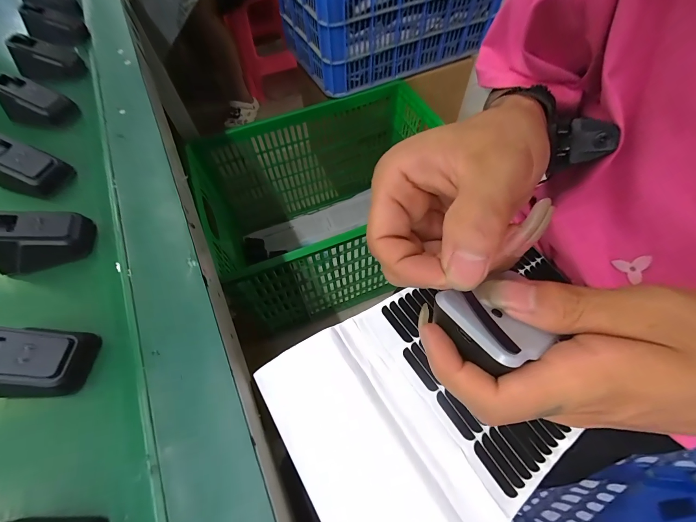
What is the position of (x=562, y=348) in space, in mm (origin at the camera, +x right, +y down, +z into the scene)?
(89, 36, 130)

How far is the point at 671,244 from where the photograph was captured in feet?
0.753

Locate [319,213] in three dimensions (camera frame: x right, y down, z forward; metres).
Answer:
(-0.107, -0.179, 1.173)

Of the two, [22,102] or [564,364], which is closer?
[564,364]

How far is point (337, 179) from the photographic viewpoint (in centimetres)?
113.3

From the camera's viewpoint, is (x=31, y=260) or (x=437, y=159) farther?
(x=31, y=260)

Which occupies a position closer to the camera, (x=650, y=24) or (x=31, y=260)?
(x=650, y=24)

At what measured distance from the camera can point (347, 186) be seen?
3.859 ft

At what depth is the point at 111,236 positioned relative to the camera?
277mm

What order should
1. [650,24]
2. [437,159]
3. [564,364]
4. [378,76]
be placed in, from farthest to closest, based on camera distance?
[378,76] → [650,24] → [437,159] → [564,364]

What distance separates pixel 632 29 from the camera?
196 millimetres

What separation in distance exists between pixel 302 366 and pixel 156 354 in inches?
3.95

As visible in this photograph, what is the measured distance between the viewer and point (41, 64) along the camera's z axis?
0.393m

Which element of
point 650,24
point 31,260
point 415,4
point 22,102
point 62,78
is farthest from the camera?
point 415,4

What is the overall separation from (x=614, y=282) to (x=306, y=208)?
40.20 inches

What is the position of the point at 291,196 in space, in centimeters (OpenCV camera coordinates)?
(-20.1, -23.0, 112.0)

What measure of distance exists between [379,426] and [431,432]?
0.039m

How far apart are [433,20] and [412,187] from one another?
948 mm

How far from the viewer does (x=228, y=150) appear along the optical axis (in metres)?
0.857

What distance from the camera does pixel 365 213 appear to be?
1.153 metres

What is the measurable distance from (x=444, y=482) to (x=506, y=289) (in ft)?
0.479

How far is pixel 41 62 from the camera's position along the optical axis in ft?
1.288

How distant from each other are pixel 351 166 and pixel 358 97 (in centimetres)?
25.0
